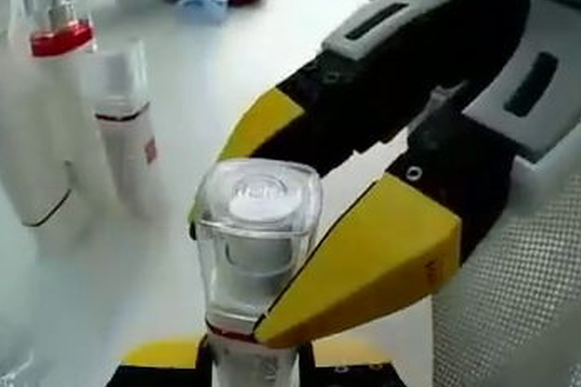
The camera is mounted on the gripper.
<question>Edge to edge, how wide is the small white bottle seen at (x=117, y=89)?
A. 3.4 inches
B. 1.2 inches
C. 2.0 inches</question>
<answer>B.</answer>
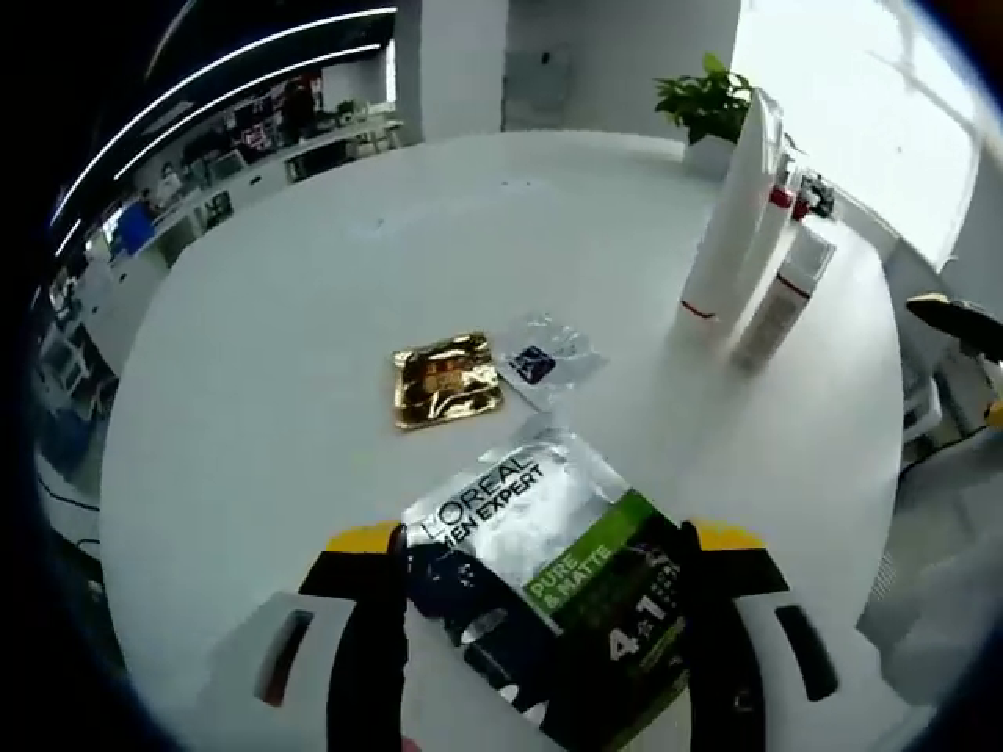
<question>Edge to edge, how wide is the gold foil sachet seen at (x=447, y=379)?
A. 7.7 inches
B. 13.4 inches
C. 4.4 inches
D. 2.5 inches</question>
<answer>D.</answer>
